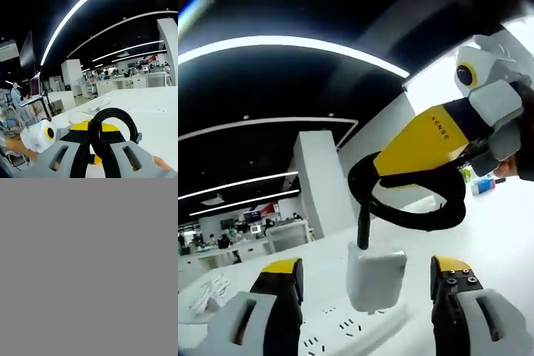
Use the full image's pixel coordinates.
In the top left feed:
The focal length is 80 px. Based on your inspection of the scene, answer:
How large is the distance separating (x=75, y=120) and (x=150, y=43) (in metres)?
4.991

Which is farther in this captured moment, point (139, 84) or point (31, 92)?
point (139, 84)

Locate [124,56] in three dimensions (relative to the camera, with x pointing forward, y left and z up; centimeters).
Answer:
(447.3, -227.0, 214.9)

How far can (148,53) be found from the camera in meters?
3.767

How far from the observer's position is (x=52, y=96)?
7.374 ft

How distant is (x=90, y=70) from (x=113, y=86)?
2.890 meters

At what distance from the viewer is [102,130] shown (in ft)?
0.274

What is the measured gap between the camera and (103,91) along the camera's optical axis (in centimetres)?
305.4

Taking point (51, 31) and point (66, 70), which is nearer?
point (51, 31)

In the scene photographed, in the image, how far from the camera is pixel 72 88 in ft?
15.132

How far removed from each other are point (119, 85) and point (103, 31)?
2.211 m

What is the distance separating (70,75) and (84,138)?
15.472 feet

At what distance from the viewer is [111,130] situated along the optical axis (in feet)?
0.267

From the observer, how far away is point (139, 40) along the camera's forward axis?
9.606 ft

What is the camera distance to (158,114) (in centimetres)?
26.9

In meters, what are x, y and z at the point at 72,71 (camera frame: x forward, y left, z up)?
(4.649, 0.993, 1.048)

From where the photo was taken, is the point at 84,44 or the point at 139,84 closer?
the point at 139,84

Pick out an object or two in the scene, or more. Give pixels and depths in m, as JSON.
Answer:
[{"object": "monitor", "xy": [35, 84], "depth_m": 0.771}]
